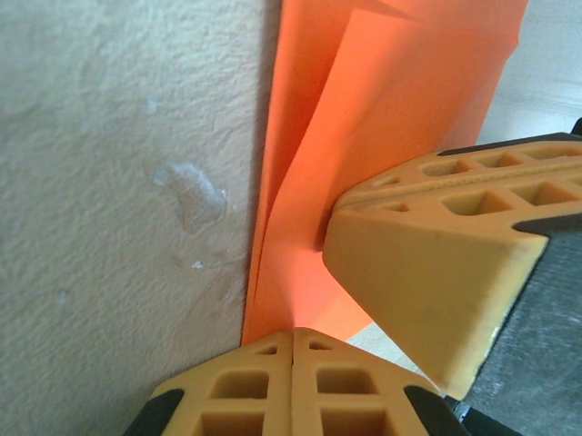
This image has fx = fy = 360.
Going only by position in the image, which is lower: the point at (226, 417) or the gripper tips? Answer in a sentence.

The point at (226, 417) is lower in the image.

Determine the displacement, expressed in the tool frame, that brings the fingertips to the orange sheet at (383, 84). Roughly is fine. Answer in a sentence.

It's 2 cm to the right, 6 cm up and 1 cm forward in the gripper's frame.

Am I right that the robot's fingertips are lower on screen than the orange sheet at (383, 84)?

Yes.

